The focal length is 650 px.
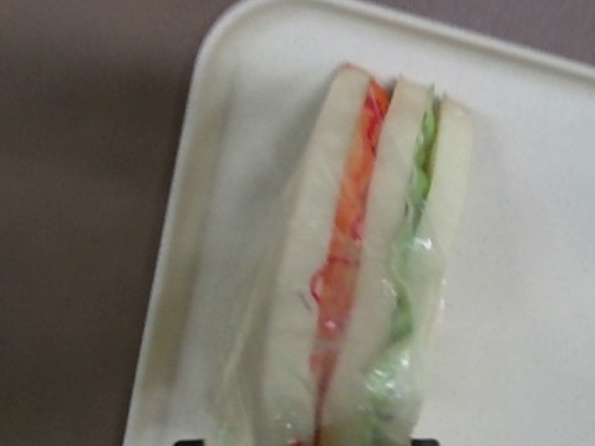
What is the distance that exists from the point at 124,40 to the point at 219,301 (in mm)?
96

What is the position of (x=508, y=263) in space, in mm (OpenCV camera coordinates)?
(78, 15, 232)

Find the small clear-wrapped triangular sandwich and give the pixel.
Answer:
[356, 336]

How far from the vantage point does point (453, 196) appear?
0.594ft

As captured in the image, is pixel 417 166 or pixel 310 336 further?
pixel 417 166

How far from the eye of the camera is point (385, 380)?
148 millimetres

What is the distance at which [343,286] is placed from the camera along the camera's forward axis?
154mm

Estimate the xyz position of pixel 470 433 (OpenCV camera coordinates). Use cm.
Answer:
(6.8, 8.3, 24.8)

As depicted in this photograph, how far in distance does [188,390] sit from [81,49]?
12.7cm

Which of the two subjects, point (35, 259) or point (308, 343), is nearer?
point (308, 343)

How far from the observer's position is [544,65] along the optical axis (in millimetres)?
216

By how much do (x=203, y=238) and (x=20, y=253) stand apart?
6.3cm

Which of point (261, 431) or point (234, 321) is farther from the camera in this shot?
point (234, 321)

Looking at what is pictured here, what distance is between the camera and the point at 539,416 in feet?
0.80

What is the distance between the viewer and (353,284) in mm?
155

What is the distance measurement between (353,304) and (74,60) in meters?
0.14

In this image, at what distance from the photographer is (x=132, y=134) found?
231 millimetres

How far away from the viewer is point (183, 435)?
0.841ft
